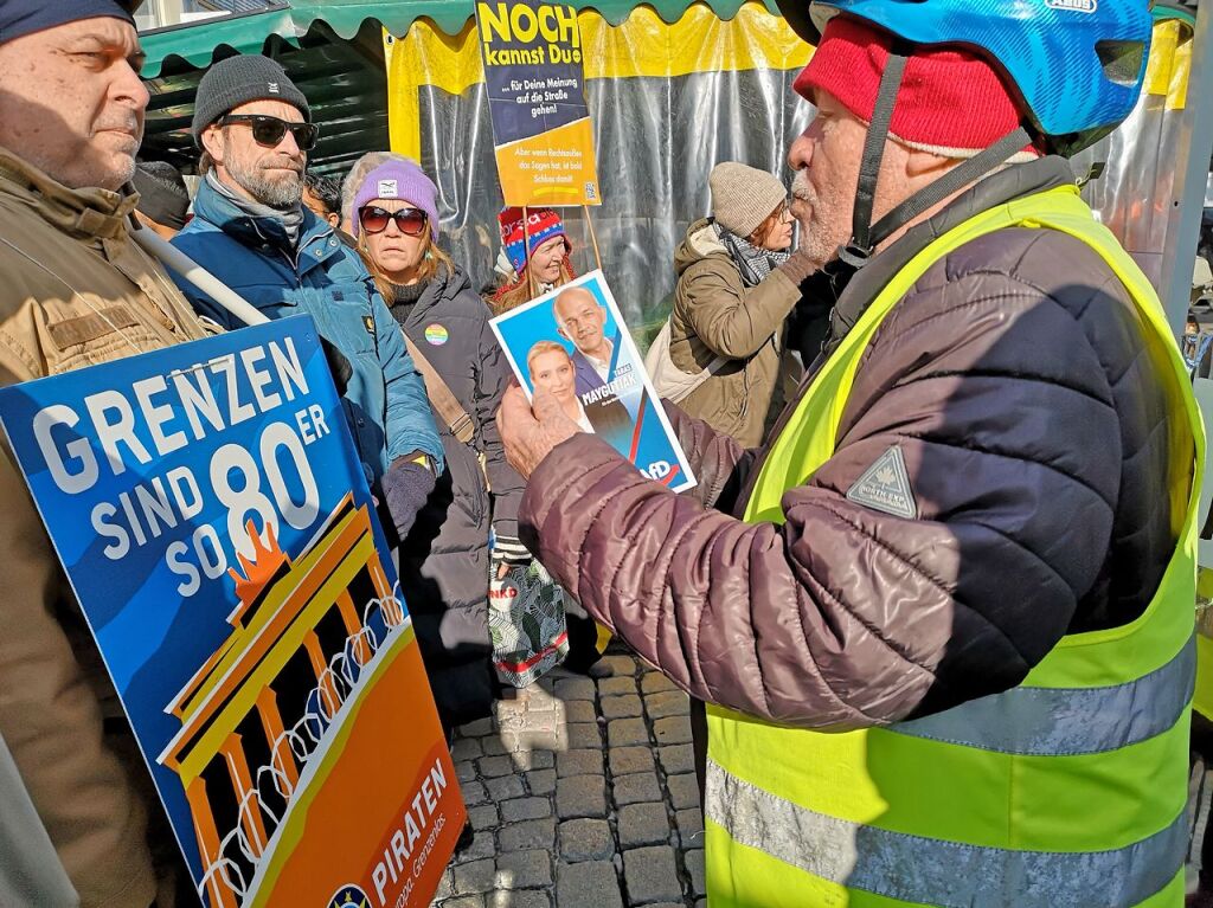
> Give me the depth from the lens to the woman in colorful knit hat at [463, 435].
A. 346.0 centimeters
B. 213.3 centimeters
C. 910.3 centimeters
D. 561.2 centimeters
B
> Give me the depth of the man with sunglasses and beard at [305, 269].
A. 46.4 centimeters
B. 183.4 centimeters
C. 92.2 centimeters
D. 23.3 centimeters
B
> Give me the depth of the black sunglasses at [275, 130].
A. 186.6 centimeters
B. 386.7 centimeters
A
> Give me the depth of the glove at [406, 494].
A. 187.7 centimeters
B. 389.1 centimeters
A
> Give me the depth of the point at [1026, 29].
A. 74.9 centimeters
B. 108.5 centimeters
B
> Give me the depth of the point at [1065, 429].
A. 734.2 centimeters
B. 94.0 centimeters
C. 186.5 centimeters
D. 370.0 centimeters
B
